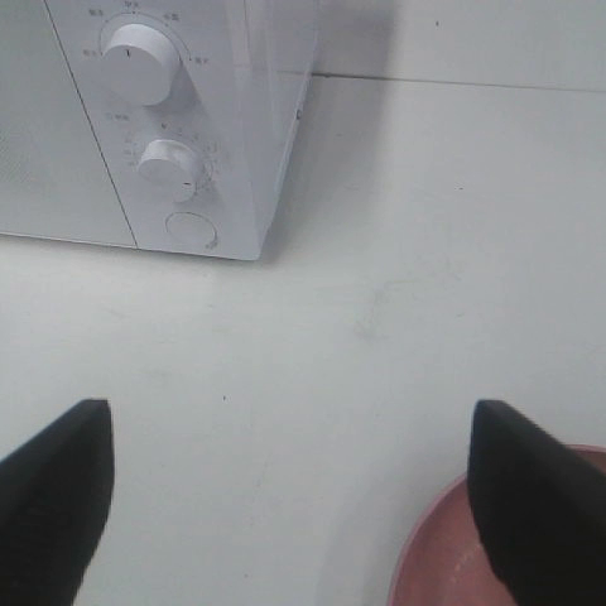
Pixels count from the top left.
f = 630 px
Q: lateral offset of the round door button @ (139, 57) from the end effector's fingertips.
left by 0.069 metres
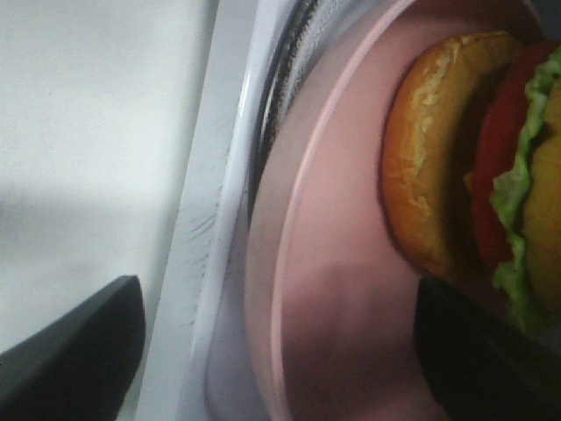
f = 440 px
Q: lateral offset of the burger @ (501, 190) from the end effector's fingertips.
right by 0.066 metres
